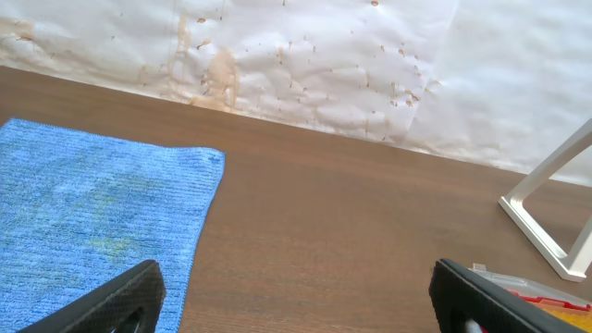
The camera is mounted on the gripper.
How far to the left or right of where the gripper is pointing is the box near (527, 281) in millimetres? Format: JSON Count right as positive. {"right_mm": 280}
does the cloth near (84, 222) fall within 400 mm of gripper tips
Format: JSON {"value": true}
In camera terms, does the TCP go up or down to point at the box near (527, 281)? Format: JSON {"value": "down"}
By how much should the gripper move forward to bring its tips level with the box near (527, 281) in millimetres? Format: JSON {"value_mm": 211}
